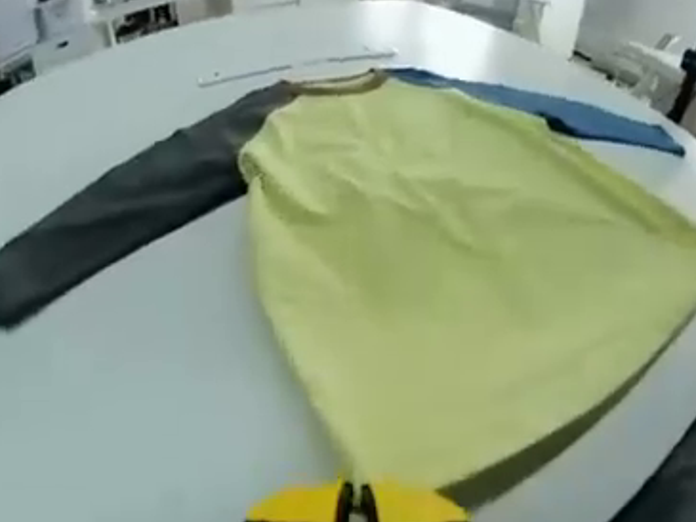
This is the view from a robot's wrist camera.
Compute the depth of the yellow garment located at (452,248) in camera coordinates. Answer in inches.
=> 9.6 in
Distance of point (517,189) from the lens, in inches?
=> 11.7 in
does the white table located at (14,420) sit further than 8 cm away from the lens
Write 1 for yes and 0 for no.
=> 1
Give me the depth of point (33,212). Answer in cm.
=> 28.7 cm
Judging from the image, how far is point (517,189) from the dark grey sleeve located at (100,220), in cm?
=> 32.4 cm
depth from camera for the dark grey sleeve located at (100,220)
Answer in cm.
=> 26.5 cm
